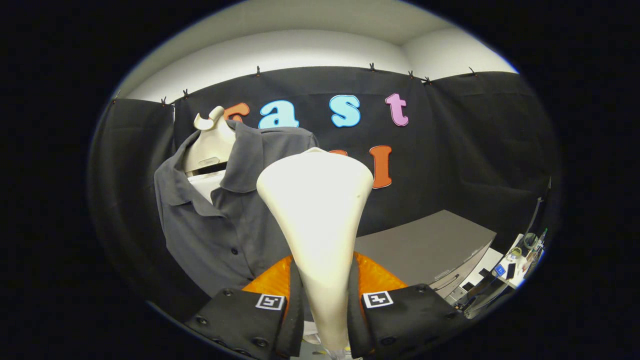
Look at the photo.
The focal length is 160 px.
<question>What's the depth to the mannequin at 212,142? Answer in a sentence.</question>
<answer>The photo places the mannequin at 212,142 at a depth of 26.3cm.</answer>
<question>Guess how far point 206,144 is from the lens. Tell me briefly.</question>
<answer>From the viewpoint of this photo, point 206,144 is 26.1cm away.</answer>
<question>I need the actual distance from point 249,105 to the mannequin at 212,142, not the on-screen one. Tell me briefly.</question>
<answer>distance from point 249,105 to the mannequin at 212,142 is roughly 72.1cm</answer>
